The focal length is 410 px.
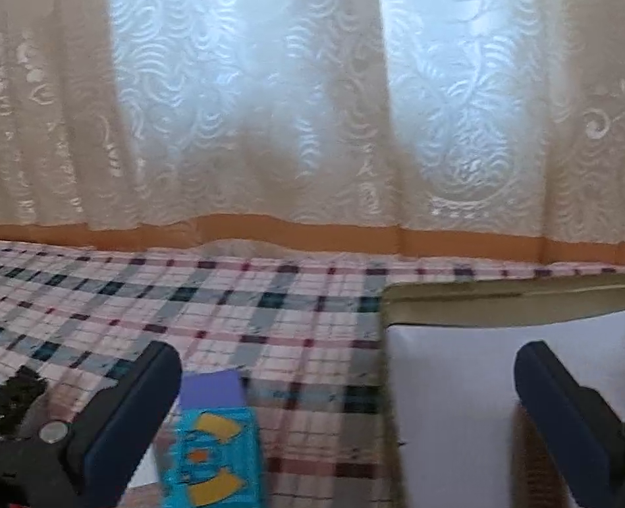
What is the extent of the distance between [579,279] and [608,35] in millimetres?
232

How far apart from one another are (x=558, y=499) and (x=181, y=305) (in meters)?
0.313

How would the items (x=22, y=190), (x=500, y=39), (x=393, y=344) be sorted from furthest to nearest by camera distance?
(x=22, y=190) > (x=500, y=39) > (x=393, y=344)

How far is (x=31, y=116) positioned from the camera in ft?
1.267

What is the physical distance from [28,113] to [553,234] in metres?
0.624

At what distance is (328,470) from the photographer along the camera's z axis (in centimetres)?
19.1

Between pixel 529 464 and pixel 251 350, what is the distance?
19.9 cm

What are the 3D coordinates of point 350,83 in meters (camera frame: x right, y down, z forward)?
(0.030, -0.145, 0.320)

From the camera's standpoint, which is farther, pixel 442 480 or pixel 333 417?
pixel 333 417

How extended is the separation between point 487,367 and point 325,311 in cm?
14.0

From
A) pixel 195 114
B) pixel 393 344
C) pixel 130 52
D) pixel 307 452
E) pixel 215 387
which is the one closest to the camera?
pixel 307 452

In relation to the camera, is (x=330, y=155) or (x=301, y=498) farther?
(x=330, y=155)

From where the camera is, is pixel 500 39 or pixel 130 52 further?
pixel 130 52

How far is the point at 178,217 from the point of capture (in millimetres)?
421

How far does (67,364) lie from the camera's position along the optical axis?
0.261m

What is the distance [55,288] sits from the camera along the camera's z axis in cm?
36.7

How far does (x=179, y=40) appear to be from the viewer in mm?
340

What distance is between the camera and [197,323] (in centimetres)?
31.5

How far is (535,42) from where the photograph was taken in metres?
0.271

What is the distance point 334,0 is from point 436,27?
0.091 meters

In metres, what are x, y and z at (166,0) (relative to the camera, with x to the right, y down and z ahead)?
(-0.147, -0.240, 0.316)

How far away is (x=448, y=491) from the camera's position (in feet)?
0.535

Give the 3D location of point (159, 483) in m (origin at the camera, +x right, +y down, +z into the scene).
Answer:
(-0.073, 0.108, 0.158)
